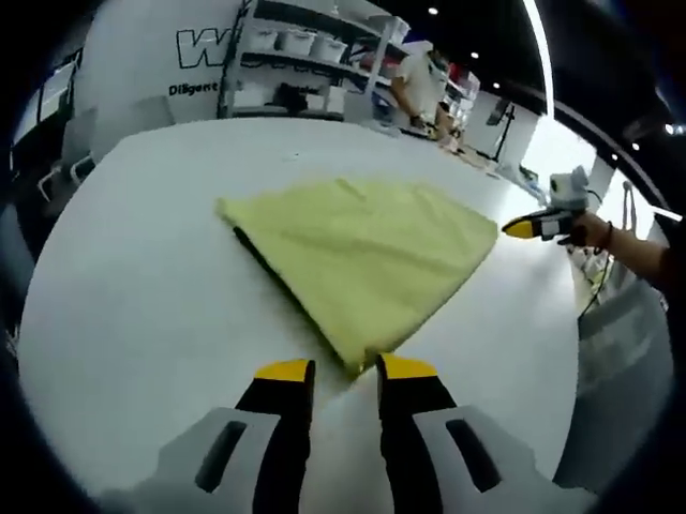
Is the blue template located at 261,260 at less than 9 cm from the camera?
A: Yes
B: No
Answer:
B: No
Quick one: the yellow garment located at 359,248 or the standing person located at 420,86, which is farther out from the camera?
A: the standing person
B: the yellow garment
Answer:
A: the standing person
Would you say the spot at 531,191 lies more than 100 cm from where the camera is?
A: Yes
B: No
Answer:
A: Yes
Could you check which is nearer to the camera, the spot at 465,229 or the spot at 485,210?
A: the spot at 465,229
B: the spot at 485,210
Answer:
A: the spot at 465,229
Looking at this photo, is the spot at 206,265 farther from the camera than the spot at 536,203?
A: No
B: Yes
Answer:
A: No
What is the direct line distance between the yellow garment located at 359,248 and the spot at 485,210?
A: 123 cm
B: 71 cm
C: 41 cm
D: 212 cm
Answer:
C: 41 cm
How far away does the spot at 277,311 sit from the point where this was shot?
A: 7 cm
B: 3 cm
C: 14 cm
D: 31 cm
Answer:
C: 14 cm
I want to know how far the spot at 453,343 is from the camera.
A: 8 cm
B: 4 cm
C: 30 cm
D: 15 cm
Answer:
D: 15 cm
